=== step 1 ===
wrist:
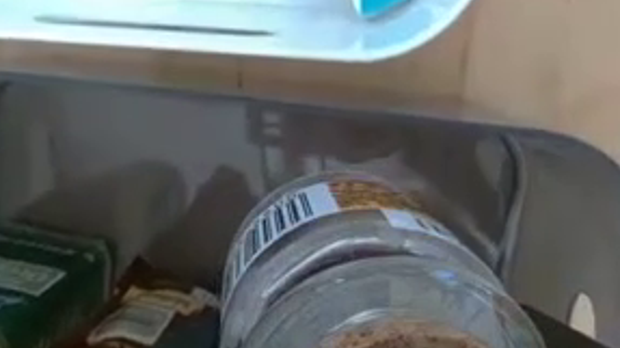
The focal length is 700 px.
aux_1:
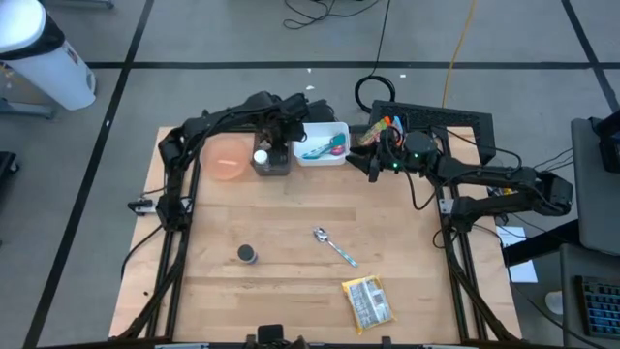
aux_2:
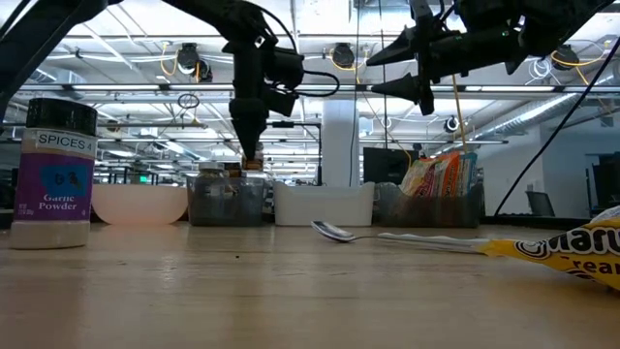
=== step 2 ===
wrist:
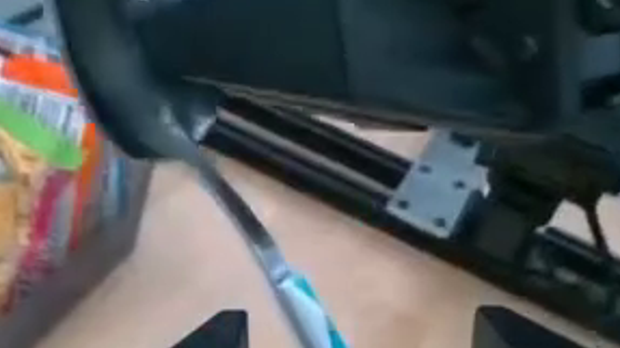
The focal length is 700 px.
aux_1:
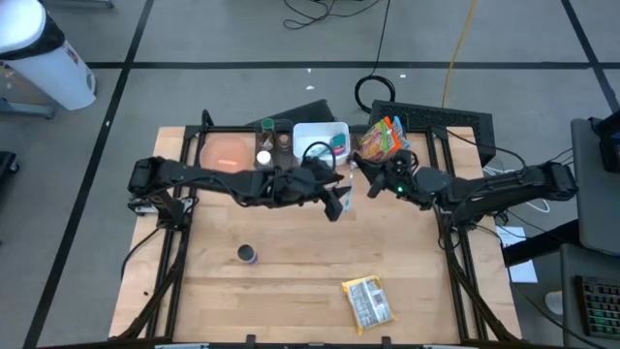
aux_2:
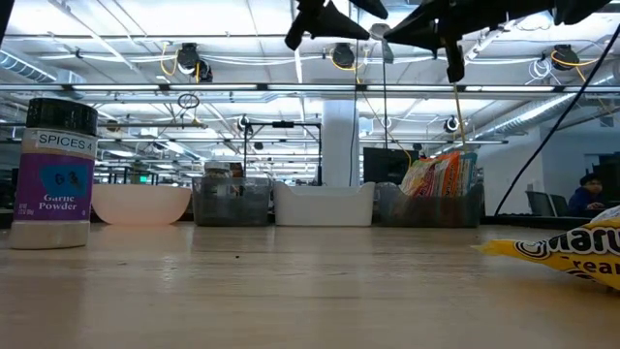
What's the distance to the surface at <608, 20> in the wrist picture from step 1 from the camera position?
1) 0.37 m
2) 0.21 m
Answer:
2)
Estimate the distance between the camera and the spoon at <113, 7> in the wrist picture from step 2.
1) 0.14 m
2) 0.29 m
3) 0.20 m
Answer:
1)
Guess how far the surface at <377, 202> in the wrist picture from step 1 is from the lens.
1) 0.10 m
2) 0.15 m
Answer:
1)
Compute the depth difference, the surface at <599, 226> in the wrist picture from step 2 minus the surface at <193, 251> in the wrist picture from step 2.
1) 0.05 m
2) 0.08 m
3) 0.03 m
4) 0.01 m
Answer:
2)
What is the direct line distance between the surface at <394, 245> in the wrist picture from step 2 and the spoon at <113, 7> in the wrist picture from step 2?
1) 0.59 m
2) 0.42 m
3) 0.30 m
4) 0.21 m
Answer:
2)
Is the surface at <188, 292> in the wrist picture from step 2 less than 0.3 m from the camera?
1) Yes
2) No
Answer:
2)
